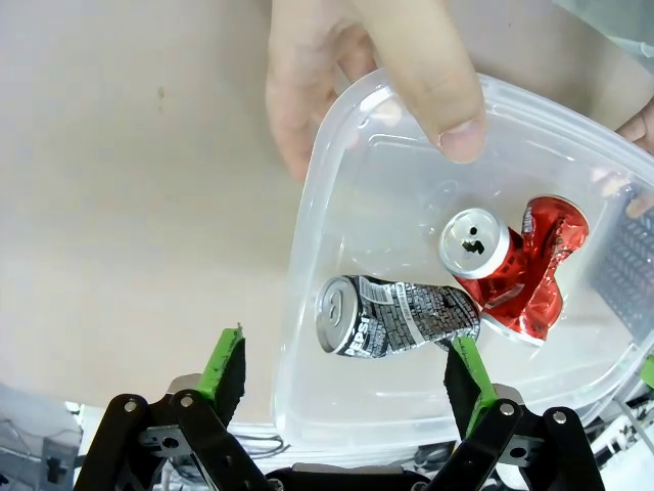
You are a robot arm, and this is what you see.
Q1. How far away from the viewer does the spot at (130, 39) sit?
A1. It's about 227 mm away.

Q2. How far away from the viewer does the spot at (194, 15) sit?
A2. It's about 229 mm away.

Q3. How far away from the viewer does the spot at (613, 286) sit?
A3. It's about 397 mm away.

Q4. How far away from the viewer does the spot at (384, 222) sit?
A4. It's about 338 mm away.

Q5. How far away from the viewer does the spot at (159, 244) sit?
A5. It's about 323 mm away.

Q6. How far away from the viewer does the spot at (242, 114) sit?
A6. It's about 277 mm away.

